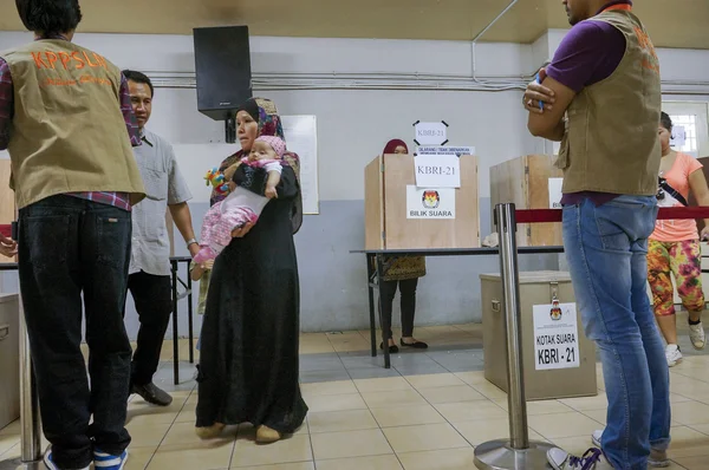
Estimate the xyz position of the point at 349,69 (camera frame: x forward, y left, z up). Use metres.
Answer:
(4.77, 0.05, 1.60)

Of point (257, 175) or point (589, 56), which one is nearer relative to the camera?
point (589, 56)

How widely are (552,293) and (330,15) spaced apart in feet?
10.4

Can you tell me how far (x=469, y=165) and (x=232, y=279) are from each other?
1.80 metres

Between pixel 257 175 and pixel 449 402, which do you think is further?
pixel 449 402

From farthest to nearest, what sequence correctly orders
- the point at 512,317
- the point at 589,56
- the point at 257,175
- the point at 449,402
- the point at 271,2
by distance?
the point at 271,2 > the point at 449,402 > the point at 257,175 > the point at 512,317 > the point at 589,56

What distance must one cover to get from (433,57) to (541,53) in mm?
1068

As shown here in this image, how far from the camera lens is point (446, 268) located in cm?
483

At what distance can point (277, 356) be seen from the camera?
189cm

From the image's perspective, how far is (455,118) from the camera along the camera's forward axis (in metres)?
4.91

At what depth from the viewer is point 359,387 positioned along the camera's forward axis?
2.64m

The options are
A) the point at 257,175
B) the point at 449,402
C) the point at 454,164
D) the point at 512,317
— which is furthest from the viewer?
the point at 454,164

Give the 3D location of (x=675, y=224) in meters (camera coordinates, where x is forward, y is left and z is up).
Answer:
(2.92, -1.90, 0.06)

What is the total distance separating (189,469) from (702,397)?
7.34ft

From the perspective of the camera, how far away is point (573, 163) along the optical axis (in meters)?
1.35

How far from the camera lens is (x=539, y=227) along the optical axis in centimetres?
326

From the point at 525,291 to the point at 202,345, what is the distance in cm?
144

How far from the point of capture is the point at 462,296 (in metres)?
4.84

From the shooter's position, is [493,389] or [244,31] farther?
[244,31]

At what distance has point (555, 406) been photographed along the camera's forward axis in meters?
2.22

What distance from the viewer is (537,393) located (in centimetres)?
232

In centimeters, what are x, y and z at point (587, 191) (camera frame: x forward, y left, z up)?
(133, -63, 12)

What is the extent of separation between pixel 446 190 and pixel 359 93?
2.08 meters
